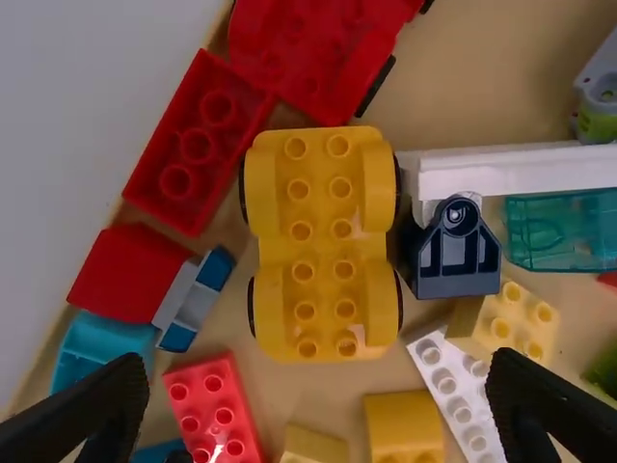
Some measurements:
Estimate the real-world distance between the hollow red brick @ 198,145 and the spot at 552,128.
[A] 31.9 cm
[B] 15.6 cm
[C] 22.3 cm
B
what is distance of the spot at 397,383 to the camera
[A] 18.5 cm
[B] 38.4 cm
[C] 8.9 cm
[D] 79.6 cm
A
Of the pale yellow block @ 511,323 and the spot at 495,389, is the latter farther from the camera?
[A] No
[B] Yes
A
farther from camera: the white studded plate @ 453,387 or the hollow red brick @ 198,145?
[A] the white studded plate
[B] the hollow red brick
A
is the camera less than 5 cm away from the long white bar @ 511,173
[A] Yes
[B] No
B
